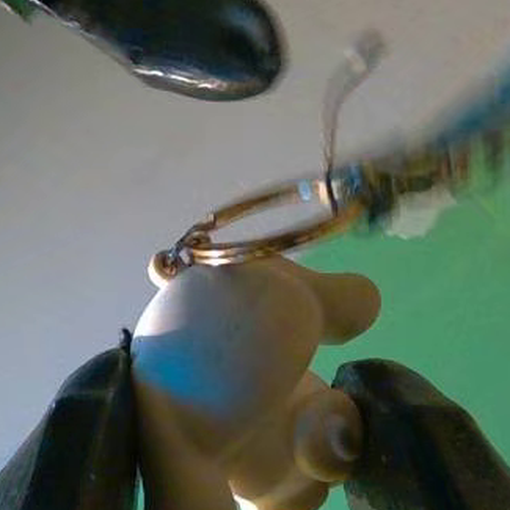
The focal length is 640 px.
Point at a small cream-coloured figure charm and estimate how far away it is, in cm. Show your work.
Location: (247, 429)
Opposite edges: (141, 424), (357, 411)
Apparent size = sqrt((357 - 141)**2 + (424 - 411)**2) = 216 px
True size ~ 3.0 cm
Depth = focal length * true size / apparent size = 640 * 3.0 / 216 = 8.9 cm
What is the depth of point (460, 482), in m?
0.067
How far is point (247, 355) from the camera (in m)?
0.090
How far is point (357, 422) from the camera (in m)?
0.087
